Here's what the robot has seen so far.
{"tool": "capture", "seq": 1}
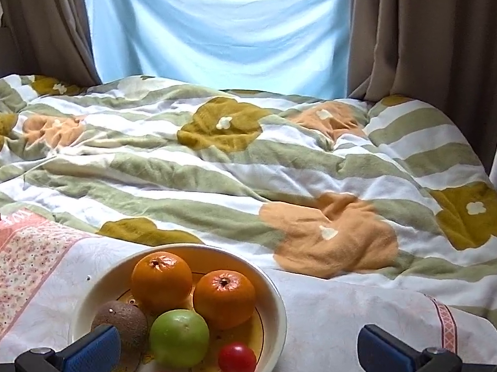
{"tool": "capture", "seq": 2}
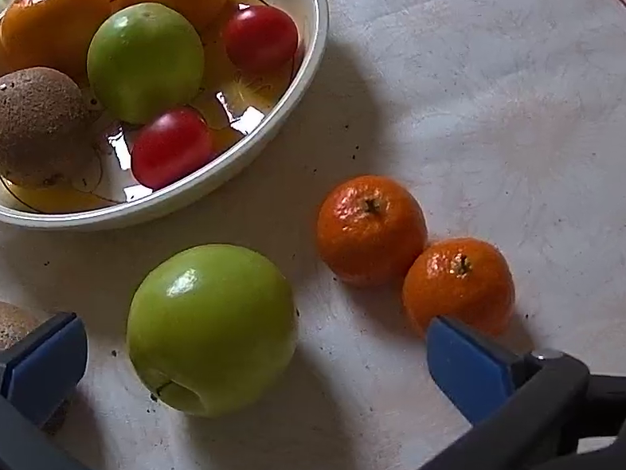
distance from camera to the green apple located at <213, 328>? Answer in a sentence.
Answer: Along the camera's viewing axis, the green apple located at <213, 328> is 16.6 cm out.
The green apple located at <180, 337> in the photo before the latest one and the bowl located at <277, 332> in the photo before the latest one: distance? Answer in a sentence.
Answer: The distance from the green apple located at <180, 337> in the photo before the latest one to the bowl located at <277, 332> in the photo before the latest one is 8.5 cm.
